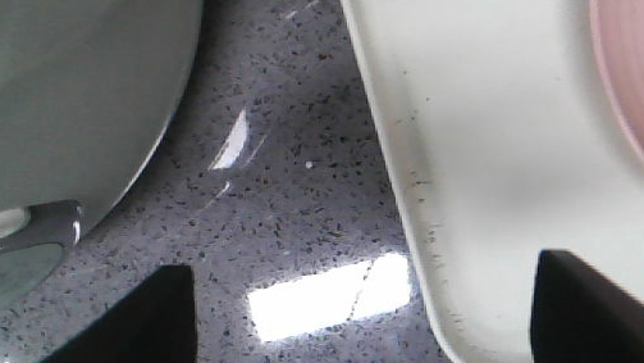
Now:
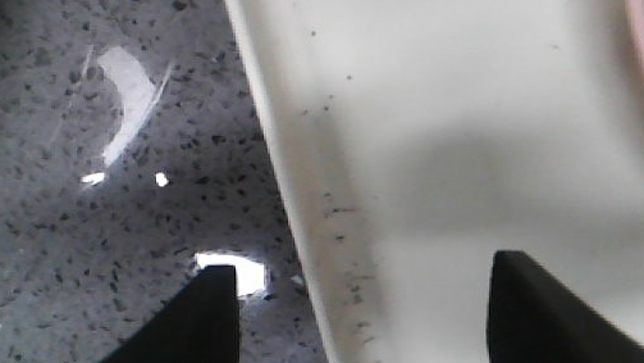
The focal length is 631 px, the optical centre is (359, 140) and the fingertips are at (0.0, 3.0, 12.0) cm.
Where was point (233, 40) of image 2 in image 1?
[355, 76]
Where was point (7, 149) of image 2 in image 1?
[213, 146]
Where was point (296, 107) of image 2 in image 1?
[395, 118]
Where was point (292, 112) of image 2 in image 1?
[393, 120]
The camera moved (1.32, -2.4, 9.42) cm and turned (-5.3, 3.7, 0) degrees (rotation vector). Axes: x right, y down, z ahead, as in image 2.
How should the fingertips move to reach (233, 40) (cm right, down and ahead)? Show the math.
Same point in image 1: (355, 76)
Lens distortion: small
With the camera's turn undone = (355, 76) rotated by (5.3, -3.7, 0) degrees = (314, 16)
Disparity in x = 314 − 233 = 81 px
Pixels from centre = 314 − 359 = -45 px
Depth = (focal length × move right − pixels from centre × move ahead) / disparity = (631 × 1.32 − (-45) × 9.42) / 81 = (832.92 − (-423.9)) / 81 = 1256.82 / 81 = 15.5 cm
Right of the camera = (x − centre x) × depth / focal length = (233 − 359) × 15.5 / 631 = -3.1 cm
Down from the camera = (y − centre y) × depth / focal length = (40 − 140) × 15.5 / 631 = -2.5 cm
From the fingertips = (right, down, depth) − fingertips = (-3.1, -2.5, 15.5) − (0.0, 3.0, 12.0) = (-3.1, -5.5, 3.5) cm
Would the fingertips close on that exact spot? no
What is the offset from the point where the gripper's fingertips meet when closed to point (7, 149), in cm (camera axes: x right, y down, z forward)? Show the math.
Same point in image 1: (213, 146)
Lens distortion: small
With the camera's turn undone = (213, 146) rotated by (5.3, -3.7, 0) degrees = (169, 87)
Disparity in x = 169 − 7 = 162 px
Pixels from centre = 169 − 359 = -190 px
Depth = (focal length × move right − pixels from centre × move ahead) / disparity = (631 × 1.32 − (-190) × 9.42) / 162 = (832.92 − (-1789.8)) / 162 = 2622.72 / 162 = 16.2 cm
Right of the camera = (x − centre x) × depth / focal length = (7 − 359) × 16.2 / 631 = -9.0 cm
Down from the camera = (y − centre y) × depth / focal length = (149 − 140) × 16.2 / 631 = 0.2 cm
From the fingertips = (right, down, depth) − fingertips = (-9.0, 0.2, 16.2) − (0.0, 3.0, 12.0) = (-9.0, -2.8, 4.2) cm
Would the fingertips close on that exact spot? no
